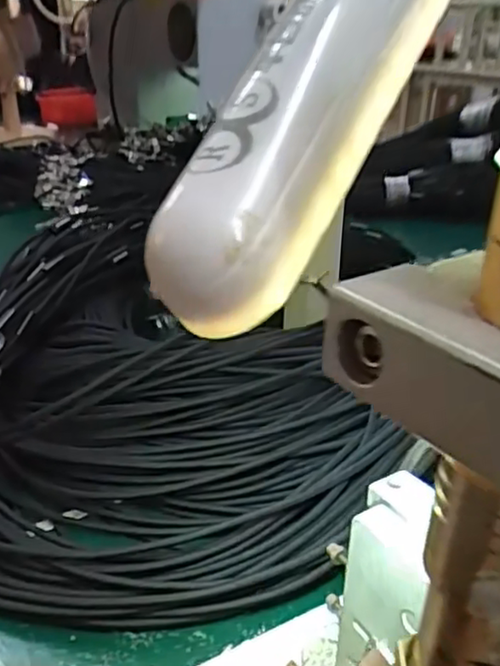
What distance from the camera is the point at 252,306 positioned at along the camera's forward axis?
0.094m

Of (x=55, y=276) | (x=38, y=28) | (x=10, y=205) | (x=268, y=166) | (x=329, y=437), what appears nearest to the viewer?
(x=268, y=166)

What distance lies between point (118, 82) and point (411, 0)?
3.838 feet

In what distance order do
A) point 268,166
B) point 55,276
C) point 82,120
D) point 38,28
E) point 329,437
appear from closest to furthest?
point 268,166
point 329,437
point 55,276
point 38,28
point 82,120

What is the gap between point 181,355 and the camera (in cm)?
37.7

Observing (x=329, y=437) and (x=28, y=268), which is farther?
(x=28, y=268)

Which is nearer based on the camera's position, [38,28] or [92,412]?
[92,412]

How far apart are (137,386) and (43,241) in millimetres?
153

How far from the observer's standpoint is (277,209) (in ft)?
0.305

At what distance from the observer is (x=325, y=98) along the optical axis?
9.7 centimetres

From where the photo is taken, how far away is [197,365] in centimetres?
37.9

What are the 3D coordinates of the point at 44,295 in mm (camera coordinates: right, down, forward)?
(-135, -25, 425)

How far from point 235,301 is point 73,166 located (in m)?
0.796

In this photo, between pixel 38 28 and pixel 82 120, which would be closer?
pixel 38 28

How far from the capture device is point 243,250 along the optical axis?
0.090 meters

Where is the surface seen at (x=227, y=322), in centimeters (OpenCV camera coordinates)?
(-0.3, -0.2, 9.6)

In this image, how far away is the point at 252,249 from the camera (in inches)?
3.57

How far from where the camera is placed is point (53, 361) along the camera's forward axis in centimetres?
39.1

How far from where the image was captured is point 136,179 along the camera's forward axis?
0.835 m

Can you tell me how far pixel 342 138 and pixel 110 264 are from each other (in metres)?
0.368

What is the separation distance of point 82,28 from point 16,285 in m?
1.035

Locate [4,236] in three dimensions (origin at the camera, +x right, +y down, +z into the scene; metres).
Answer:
(-0.312, -0.123, 0.820)

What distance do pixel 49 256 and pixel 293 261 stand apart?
38.1 cm
